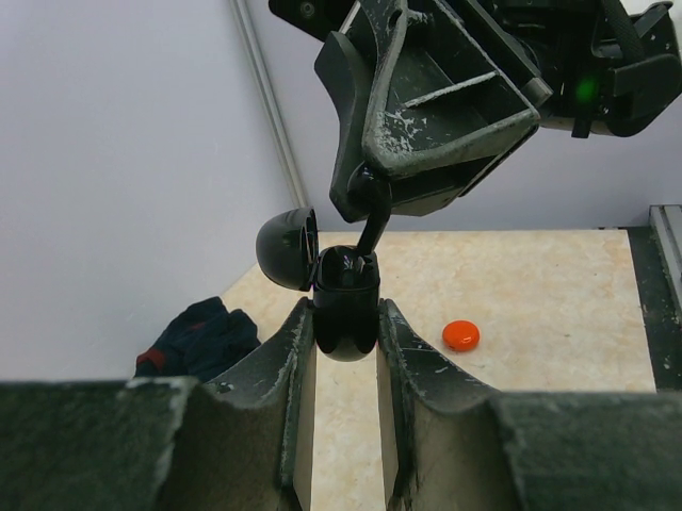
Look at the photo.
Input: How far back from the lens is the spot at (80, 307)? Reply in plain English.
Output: Seen from the camera, the spot at (80, 307) lies at a depth of 24 inches.
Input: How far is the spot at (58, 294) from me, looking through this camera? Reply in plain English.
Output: From where the picture was taken, the spot at (58, 294) is about 22 inches away.
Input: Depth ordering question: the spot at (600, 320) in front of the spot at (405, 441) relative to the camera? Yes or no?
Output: no
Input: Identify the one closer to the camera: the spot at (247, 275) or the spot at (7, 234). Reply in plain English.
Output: Looking at the spot at (247, 275) and the spot at (7, 234), the camera sits closer to the spot at (7, 234).
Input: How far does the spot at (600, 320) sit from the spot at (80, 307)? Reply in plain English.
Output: The segment joining the spot at (80, 307) and the spot at (600, 320) has a length of 28 inches.
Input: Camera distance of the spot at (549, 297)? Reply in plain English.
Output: The depth at the spot at (549, 297) is 24 inches.
